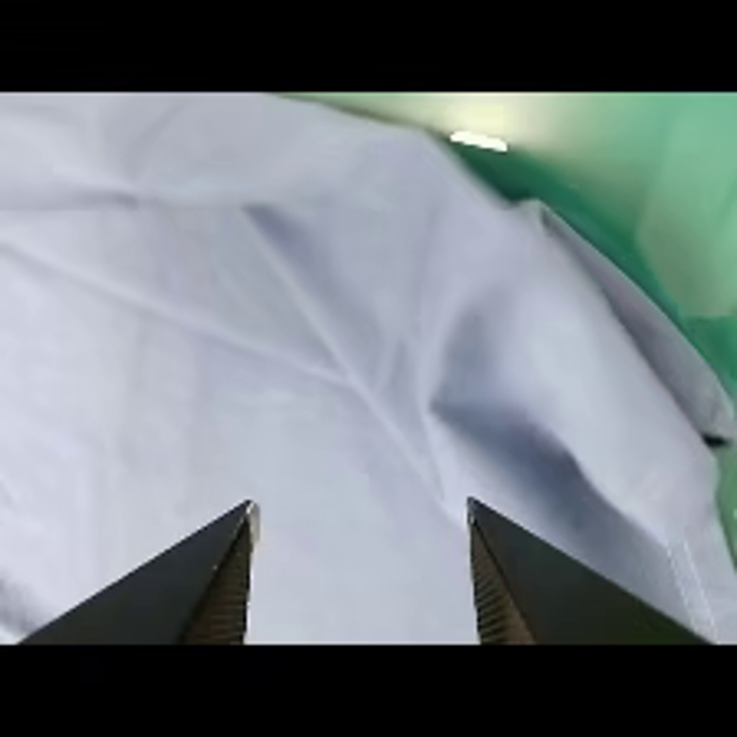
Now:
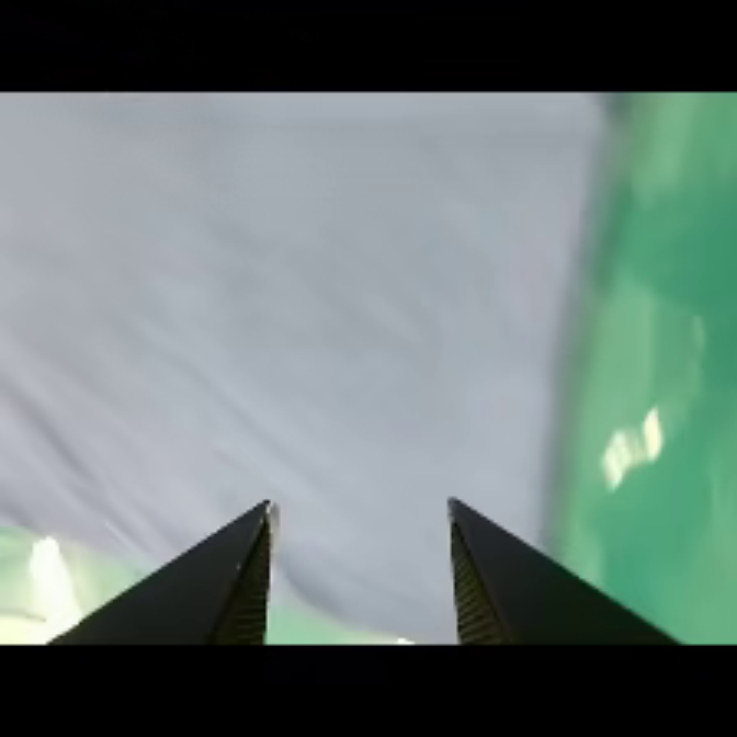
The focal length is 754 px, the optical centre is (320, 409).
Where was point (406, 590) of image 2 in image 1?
out of view
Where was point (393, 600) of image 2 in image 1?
out of view
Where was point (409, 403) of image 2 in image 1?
out of view
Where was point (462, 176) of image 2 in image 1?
out of view
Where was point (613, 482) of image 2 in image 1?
out of view
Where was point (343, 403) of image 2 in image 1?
out of view
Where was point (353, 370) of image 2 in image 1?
out of view
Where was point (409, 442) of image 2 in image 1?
out of view
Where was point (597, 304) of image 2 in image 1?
out of view
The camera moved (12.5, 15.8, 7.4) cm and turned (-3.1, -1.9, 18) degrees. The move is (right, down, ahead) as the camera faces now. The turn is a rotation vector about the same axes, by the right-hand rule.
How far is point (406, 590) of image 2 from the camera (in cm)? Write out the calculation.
Same point in image 1: out of view, so can't triangulate
Estimated depth: about 33.0 cm
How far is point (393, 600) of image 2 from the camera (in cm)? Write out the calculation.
Same point in image 1: out of view, so can't triangulate
Estimated depth: about 33.6 cm
